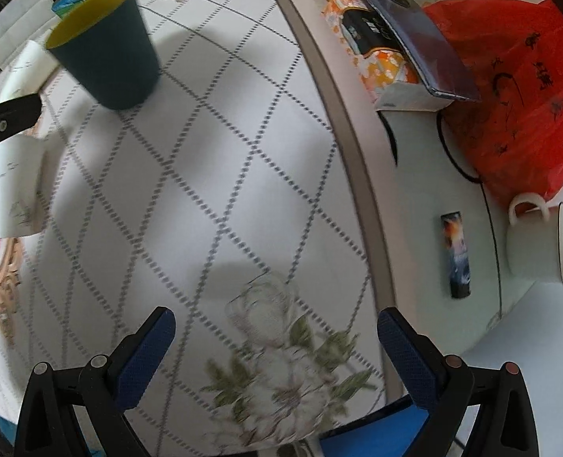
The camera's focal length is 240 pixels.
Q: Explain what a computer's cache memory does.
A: It keeps frequently used data close to the processor so that it can be reached faster.
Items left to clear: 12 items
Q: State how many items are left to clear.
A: There are 12 items left to clear.
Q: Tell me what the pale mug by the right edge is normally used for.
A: It is normally used for drinking hot drinks such as tea or coffee.
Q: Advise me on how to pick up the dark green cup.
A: Grip it gently around its sides and keep it level in case there is something in it.
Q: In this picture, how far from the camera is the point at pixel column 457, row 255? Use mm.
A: 221
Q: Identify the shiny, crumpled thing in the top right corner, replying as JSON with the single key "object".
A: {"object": "red plastic bag"}
